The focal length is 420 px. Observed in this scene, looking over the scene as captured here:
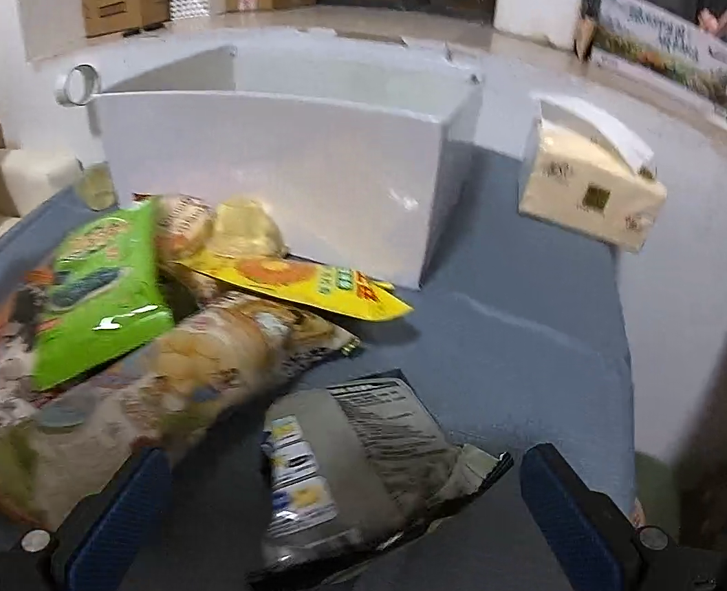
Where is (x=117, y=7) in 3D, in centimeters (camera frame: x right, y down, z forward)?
(-53.6, -66.8, 66.9)

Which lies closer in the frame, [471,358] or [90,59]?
[471,358]

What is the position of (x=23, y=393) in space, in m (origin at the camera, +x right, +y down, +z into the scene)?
(-0.167, 0.045, 0.154)

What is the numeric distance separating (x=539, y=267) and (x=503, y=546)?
221 mm

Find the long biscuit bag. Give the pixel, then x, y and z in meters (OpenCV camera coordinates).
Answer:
[184, 375], at (-0.070, 0.031, 0.153)

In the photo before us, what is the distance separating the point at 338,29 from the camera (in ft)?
1.51

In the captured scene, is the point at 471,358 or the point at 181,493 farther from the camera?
the point at 471,358

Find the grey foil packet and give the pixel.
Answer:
[349,472]

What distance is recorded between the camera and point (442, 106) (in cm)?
37.9

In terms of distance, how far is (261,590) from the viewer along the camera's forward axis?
0.12m

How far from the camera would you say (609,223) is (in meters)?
0.34

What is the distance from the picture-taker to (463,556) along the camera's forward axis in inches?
6.28

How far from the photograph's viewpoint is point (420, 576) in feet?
0.50

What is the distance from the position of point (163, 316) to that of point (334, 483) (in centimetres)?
10.4

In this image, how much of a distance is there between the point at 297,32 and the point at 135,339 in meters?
0.47

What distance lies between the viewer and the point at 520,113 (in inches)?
17.47

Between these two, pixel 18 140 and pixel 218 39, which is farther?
pixel 18 140

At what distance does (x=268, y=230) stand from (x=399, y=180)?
0.308 feet

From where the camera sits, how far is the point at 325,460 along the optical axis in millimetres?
141
